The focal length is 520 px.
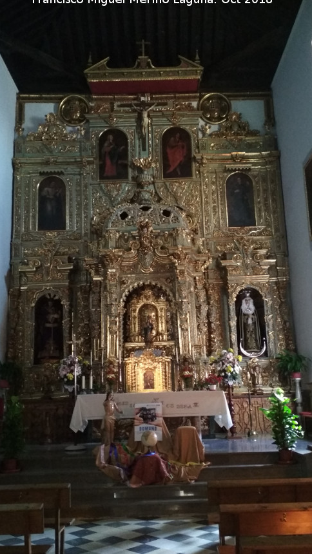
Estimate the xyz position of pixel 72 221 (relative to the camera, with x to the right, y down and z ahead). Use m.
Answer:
(-2.50, -1.67, 15.53)

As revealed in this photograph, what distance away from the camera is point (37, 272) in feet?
48.8

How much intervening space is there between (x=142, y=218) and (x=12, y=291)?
425 cm

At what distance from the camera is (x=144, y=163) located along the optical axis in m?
15.7

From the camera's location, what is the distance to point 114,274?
14.2 meters

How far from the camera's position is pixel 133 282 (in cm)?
1439

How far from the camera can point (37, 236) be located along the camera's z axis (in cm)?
1531

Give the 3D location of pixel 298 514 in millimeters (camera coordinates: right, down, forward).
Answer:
(1138, 1893, 4130)

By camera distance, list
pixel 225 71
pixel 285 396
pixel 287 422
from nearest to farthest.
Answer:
pixel 287 422
pixel 285 396
pixel 225 71

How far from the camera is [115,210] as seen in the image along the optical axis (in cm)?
1507

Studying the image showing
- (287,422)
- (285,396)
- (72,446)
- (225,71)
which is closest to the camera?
(287,422)

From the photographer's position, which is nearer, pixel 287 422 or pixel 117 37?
pixel 287 422

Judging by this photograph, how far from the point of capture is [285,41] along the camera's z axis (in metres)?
14.7

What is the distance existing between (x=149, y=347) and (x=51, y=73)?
909cm

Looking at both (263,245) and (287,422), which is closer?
(287,422)

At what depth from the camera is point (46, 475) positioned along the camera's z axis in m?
9.54

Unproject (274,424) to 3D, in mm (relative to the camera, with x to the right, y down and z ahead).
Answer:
(2229, 2788, 9766)

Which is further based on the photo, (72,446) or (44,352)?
(44,352)

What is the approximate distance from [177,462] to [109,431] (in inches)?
54.1

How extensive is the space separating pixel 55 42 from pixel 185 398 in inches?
437

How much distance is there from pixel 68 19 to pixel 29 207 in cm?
543

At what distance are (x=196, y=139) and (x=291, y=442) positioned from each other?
9.89 m

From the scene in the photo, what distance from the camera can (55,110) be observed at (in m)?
16.4
